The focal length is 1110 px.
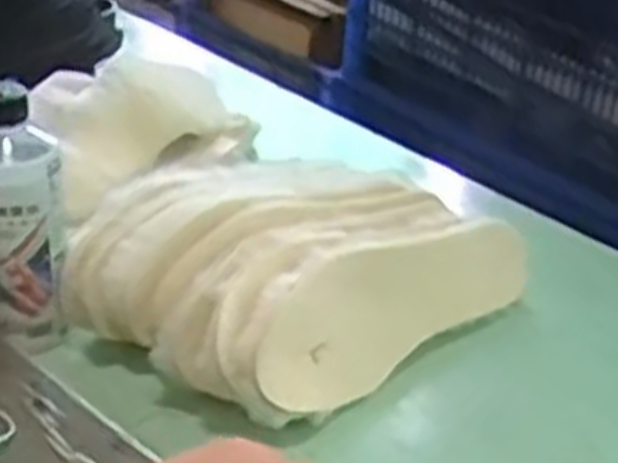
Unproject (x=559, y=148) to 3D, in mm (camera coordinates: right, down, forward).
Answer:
(387, -129, 1710)

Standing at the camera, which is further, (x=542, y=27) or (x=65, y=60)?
(x=542, y=27)

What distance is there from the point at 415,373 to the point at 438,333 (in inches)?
1.65

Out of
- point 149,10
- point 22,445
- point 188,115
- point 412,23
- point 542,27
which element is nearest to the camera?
point 22,445

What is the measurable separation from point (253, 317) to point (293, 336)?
1.16 inches

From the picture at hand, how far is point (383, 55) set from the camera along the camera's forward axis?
190.0cm

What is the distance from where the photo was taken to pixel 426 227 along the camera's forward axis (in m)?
0.852

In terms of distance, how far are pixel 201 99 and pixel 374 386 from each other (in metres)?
0.379

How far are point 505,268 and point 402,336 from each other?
0.125 metres

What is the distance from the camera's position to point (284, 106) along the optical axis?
3.743ft

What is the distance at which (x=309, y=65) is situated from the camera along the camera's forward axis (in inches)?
79.91

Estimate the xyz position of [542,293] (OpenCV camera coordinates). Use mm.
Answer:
(186, 49, 876)

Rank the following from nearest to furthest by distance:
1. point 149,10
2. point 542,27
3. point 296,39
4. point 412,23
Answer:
point 542,27 → point 412,23 → point 296,39 → point 149,10

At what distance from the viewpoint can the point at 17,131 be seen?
0.731 meters

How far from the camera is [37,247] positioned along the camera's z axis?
2.428 feet

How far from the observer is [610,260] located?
0.923 meters

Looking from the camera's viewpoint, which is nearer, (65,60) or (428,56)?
(65,60)

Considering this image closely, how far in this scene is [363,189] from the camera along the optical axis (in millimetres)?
874

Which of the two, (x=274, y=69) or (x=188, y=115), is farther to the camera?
(x=274, y=69)

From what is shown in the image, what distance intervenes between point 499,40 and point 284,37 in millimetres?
474

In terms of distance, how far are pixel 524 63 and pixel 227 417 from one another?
3.603 ft

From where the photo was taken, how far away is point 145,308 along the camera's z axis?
0.758 meters

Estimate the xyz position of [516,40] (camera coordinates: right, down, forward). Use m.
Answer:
(0.316, -0.290, 1.693)
